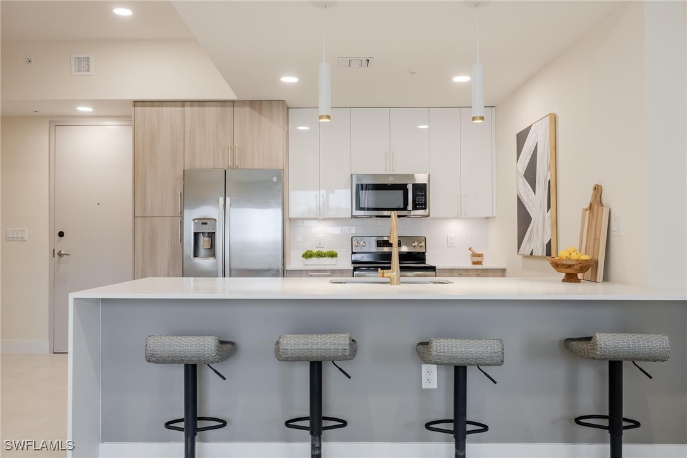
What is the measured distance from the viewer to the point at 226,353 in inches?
98.7

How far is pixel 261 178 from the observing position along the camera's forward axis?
463 cm

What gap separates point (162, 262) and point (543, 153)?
3284 mm

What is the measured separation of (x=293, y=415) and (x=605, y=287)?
174 centimetres

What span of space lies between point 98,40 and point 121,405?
3.43m

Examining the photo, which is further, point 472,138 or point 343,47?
point 472,138

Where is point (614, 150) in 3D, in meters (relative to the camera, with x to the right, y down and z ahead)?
(1.52, -0.44, 2.95)

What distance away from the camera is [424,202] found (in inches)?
197

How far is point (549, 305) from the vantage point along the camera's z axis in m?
2.73

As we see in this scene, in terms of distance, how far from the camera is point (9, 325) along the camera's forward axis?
5426mm

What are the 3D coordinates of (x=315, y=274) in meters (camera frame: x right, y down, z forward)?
(-0.25, 0.42, 4.86)

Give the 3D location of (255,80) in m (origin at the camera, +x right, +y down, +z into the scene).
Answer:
(-0.70, -1.18, 4.16)

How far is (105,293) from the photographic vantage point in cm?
247

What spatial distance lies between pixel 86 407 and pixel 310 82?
110 inches

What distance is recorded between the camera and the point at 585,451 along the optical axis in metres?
2.72

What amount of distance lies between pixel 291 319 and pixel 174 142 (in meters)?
2.63

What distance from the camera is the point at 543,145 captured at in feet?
12.5

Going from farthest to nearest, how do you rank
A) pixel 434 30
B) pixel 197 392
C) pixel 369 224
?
1. pixel 369 224
2. pixel 434 30
3. pixel 197 392

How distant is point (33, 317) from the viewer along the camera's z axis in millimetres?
5422

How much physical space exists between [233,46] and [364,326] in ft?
6.60

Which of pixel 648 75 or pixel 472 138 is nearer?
pixel 648 75

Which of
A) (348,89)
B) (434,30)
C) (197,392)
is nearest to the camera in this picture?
(197,392)

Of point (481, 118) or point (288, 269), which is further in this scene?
point (288, 269)
